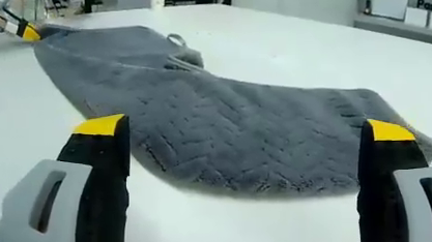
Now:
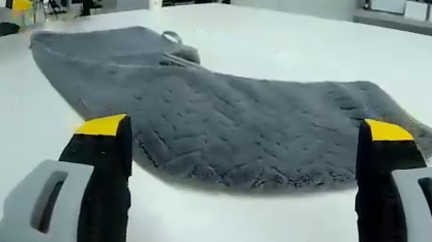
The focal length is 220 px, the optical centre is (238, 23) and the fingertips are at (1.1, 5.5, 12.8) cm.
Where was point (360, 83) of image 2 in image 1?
[361, 90]
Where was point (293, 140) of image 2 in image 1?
[296, 146]
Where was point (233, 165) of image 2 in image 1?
[239, 171]
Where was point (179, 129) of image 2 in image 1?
[187, 134]
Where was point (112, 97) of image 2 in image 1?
[118, 99]
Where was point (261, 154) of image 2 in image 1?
[266, 160]
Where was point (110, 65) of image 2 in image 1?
[114, 65]
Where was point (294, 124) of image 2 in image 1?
[297, 130]
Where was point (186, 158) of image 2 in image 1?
[194, 163]
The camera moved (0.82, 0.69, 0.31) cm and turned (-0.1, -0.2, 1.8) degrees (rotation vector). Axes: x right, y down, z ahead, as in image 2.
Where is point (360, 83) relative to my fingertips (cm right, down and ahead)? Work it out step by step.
Same point in image 1: (361, 90)
Lens distortion: too large to triangulate
Depth by eye ≈ 26.3 cm
Right of the camera ≈ 17.0 cm
Down from the camera ≈ 8.3 cm
From the fingertips = (right, down, depth) - fingertips = (17.0, 8.3, 26.3) - (1.1, 5.5, 12.8) = (15.9, 2.8, 13.5) cm
Between the fingers? no
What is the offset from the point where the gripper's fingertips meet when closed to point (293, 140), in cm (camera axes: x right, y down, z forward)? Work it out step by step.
Same point in image 1: (296, 146)
Lens distortion: too large to triangulate
Depth by eye ≈ 16.9 cm
Right of the camera ≈ 4.9 cm
Down from the camera ≈ 10.3 cm
From the fingertips = (right, down, depth) - fingertips = (4.9, 10.3, 16.9) - (1.1, 5.5, 12.8) = (3.8, 4.8, 4.1) cm
Between the fingers? no
